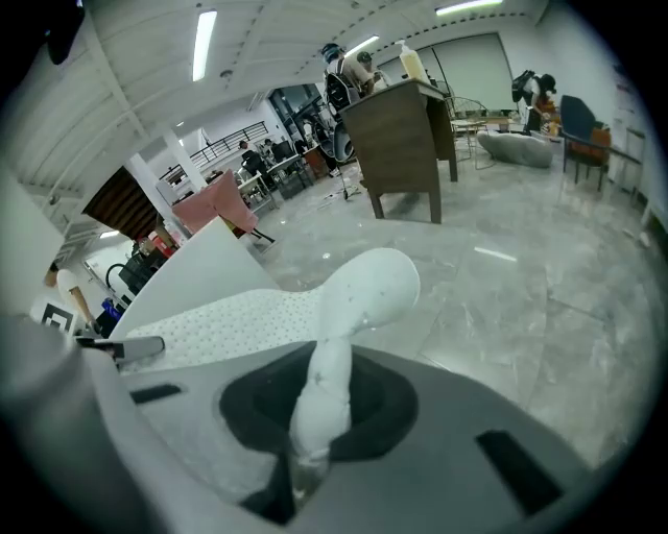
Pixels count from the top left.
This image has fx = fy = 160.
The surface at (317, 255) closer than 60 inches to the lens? Yes.
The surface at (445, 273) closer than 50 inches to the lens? Yes.
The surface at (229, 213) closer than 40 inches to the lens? No.
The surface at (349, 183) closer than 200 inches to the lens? Yes.
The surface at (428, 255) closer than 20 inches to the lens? No.
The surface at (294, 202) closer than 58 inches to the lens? No.
